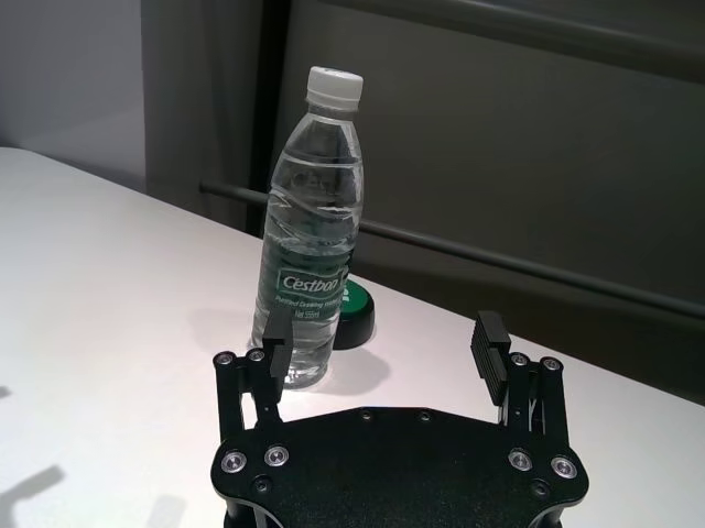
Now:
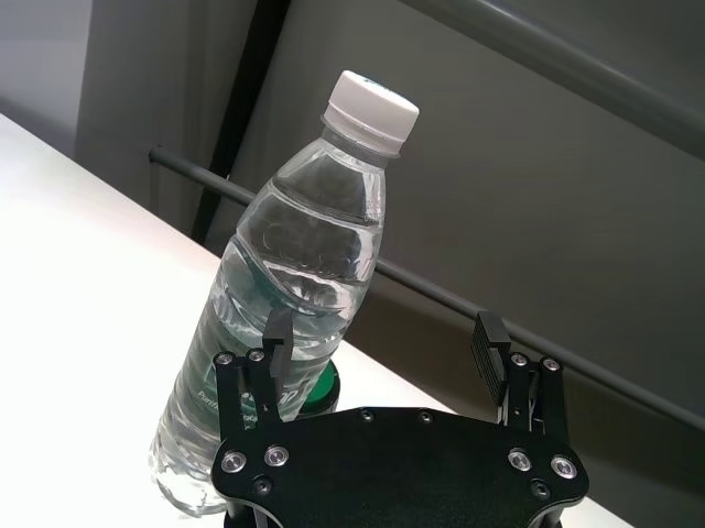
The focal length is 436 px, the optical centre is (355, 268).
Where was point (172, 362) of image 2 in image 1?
[250, 312]
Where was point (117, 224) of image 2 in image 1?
[189, 233]
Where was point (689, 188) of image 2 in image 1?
[679, 106]
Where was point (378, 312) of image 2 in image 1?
[419, 286]
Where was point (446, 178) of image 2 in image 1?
[452, 151]
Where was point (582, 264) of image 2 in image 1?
[595, 200]
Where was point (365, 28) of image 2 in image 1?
[353, 39]
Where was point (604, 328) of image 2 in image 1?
[632, 256]
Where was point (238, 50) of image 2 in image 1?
[252, 85]
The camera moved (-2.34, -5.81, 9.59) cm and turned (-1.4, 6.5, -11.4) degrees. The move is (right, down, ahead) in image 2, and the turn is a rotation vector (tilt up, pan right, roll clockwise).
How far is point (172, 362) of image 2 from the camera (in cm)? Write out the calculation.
Match in image 1: (250, 312)
Lens distortion: small
Corrected for the turn = (250, 312) rotated by (1.4, -6.5, 11.4) degrees = (191, 275)
Shift in y = 275 - 362 = -87 px
Pixels from centre = 275 - 268 = 7 px
Depth = (focal length * move down - pixels from centre * move ahead) / shift = (436 * (-5.81) - 7 * 9.59) / (-87) = (-2533.16 - 67.13) / (-87) = -2600.29 / (-87) = 29.9 cm
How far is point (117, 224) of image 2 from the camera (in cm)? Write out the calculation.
Match in image 1: (189, 233)
Lens distortion: small
Corrected for the turn = (189, 233) rotated by (1.4, -6.5, 11.4) degrees = (141, 181)
Shift in y = 181 - 224 = -43 px
Pixels from centre = 181 - 268 = -87 px
Depth = (focal length * move down - pixels from centre * move ahead) / shift = (436 * (-5.81) - (-87) * 9.59) / (-43) = (-2533.16 - (-834.33)) / (-43) = -1698.83 / (-43) = 39.5 cm
